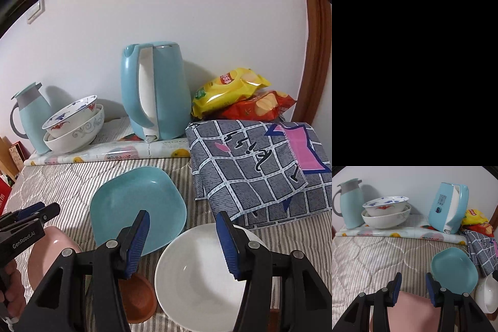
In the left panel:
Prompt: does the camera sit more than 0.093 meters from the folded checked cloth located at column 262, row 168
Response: yes

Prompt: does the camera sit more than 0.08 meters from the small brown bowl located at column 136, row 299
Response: yes

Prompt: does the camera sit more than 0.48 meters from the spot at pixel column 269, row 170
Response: no

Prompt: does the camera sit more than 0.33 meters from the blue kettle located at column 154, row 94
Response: no

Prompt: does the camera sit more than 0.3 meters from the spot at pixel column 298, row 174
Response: no

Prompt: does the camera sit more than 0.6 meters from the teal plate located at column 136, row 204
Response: no

